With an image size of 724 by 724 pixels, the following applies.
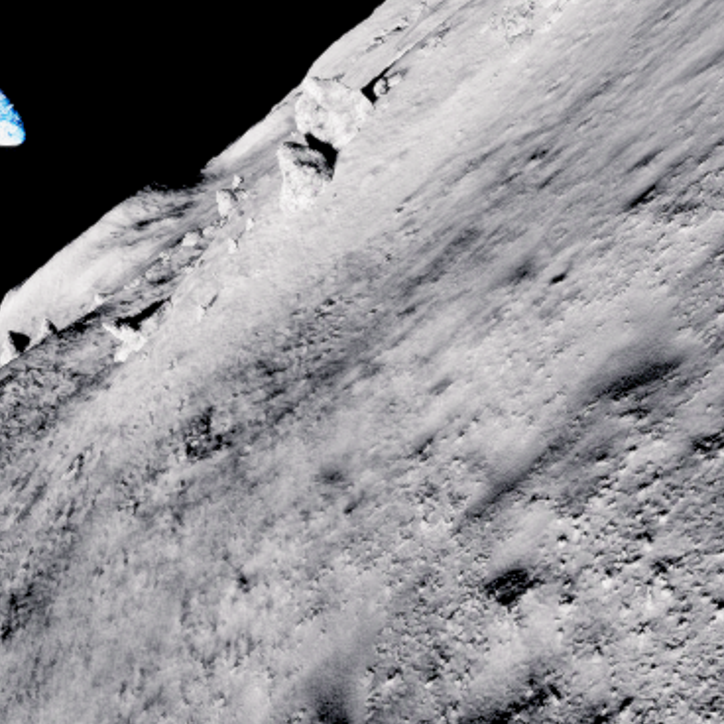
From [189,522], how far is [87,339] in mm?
48729

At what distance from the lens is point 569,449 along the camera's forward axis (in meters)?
5.59

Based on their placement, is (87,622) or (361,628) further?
(87,622)

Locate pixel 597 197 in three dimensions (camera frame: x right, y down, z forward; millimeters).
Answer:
(3380, -2368, 8505)

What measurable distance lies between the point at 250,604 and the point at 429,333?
489cm

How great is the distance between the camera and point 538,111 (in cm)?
1501

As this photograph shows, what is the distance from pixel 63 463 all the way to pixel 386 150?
1998 centimetres

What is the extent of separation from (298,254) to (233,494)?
13480 millimetres

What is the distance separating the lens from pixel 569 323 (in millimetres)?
6993

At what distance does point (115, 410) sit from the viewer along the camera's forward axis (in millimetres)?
29857

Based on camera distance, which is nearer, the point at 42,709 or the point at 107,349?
the point at 42,709

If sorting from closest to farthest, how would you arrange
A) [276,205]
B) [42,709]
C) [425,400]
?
[425,400] → [42,709] → [276,205]

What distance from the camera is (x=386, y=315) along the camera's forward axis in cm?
1412

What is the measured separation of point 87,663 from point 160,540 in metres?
2.71

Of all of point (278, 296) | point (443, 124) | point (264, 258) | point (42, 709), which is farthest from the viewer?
point (264, 258)

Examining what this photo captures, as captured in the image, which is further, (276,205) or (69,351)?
(69,351)

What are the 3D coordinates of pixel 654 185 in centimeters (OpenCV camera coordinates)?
(358, -216, 717)

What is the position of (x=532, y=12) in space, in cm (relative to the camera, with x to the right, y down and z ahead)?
(596, -1225, 2008)

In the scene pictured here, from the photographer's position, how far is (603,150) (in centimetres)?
970

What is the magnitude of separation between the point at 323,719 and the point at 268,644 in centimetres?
215

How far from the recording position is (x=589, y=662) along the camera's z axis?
404cm

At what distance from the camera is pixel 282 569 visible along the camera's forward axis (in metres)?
9.56

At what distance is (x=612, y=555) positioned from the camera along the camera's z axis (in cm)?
433
